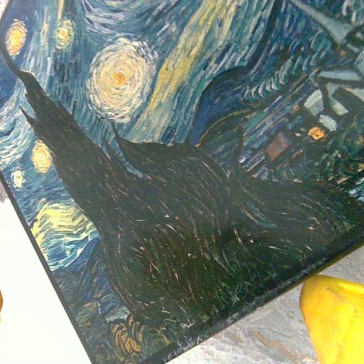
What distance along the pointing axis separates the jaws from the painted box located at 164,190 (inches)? 0.9 in
